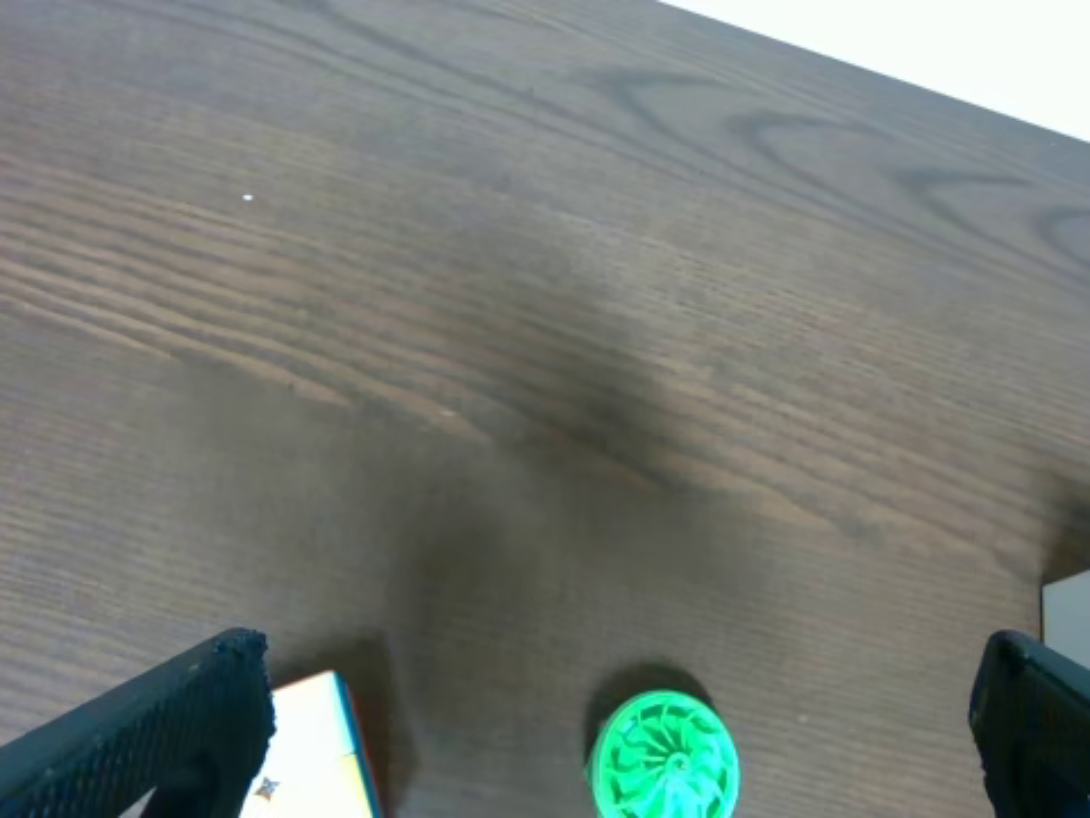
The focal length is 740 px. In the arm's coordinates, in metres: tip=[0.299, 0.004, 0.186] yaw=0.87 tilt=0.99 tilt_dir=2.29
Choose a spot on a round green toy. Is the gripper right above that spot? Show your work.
Round green toy: at (664, 757)
Going straight down, the gripper lands at: (484, 767)
Gap right in the image ≈ 0.059 m
Gap up in the image ≈ 0.003 m
Image right, in the arm's axes = (cos(yaw), sin(yaw)) = (cos(0.87), sin(0.87)) = (0.645, 0.764)
Image up, in the arm's axes = (-sin(yaw), cos(yaw)) = (-0.764, 0.645)
Move = gap right × image right + gap up × image up = 0.059 × (0.645, 0.764) + 0.003 × (-0.764, 0.645) = (0.036, 0.047) m
Goal = tip + move = (0.299, 0.004) + (0.036, 0.047) = (0.335, 0.051) m
Distance to move = √(0.036² + 0.047²) = 0.059 m
Lined up (within 0.02 m)? 0.059 ≥ 0.02, so no
